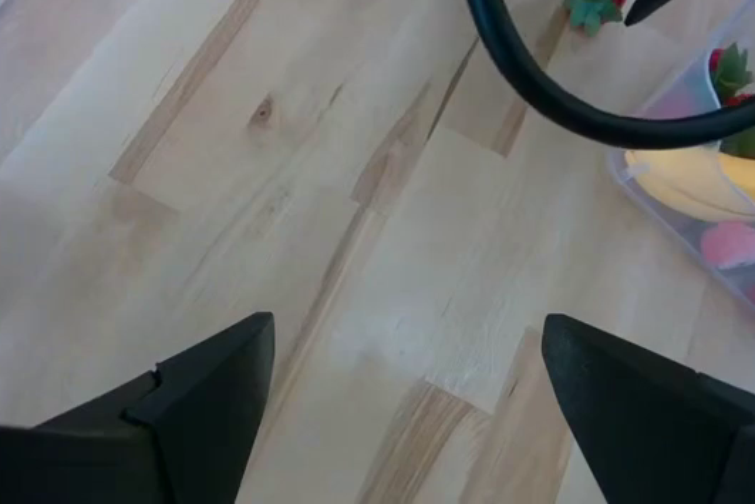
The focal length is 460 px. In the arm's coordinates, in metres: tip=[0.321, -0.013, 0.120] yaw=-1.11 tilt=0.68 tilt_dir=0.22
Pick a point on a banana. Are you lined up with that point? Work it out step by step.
Banana: at (686, 175)
Spot straight below the gripper: (346, 365)
Gap right in the picture: about 0.166 m
Gap up in the picture: about 0.092 m
Picture right, in the arm's axes = (cos(yaw), sin(yaw)) = (cos(-1.11), sin(-1.11)) = (0.445, -0.896)
Picture up, in the arm's axes = (-sin(yaw), cos(yaw)) = (0.896, 0.445)
Move = gap right * picture right + gap up * picture up = 0.166 * (0.445, -0.896) + 0.092 * (0.896, 0.445) = (0.156, -0.108) m
Goal = tip + move = (0.321, -0.013) + (0.156, -0.108) = (0.477, -0.121) m
Distance to move = sqrt(0.156^2 + (-0.108)^2) = 0.190 m
Lined up (within 0.02 m)? 0.190 >= 0.02, so no
